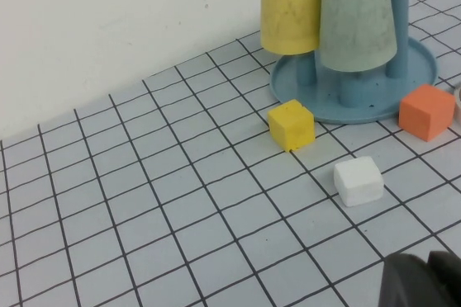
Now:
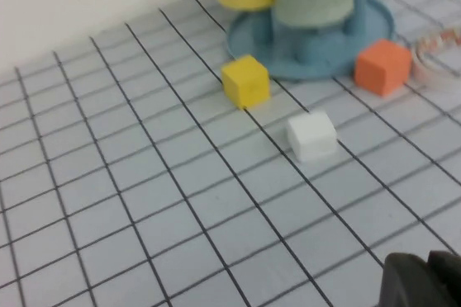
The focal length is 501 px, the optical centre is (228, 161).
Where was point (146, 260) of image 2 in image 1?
[200, 300]
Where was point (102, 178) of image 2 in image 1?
[156, 218]
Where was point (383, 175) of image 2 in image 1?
[431, 222]
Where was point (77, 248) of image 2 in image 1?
[135, 286]
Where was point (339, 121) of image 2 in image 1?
[386, 167]
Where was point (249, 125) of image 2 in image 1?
[296, 168]
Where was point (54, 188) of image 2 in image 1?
[113, 226]
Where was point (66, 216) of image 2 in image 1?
[124, 254]
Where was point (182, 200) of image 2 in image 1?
[232, 241]
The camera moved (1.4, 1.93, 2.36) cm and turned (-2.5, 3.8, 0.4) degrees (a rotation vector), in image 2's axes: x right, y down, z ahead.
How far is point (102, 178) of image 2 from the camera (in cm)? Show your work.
Match in image 1: (156, 218)
Lens distortion: small
With the camera's turn undone = (156, 218) rotated by (2.5, -3.8, -0.4) degrees = (122, 197)
Disparity in x = 122 - 102 = 20 px
Pixels from centre = 122 - 228 = -106 px
Depth = (focal length × move right - pixels from centre × move ahead) / disparity = (501 × 1.4 - (-106) × 2.36) / 20 = (701.4 - (-250.16)) / 20 = 951.56 / 20 = 47.6 cm
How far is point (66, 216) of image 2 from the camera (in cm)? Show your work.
Match in image 1: (124, 254)
Lens distortion: small
With the camera's turn undone = (124, 254) rotated by (2.5, -3.8, -0.4) degrees = (90, 234)
Disparity in x = 90 - 66 = 24 px
Pixels from centre = 90 - 228 = -138 px
Depth = (focal length × move right - pixels from centre × move ahead) / disparity = (501 × 1.4 - (-138) × 2.36) / 24 = (701.4 - (-325.68)) / 24 = 1027.08 / 24 = 42.8 cm
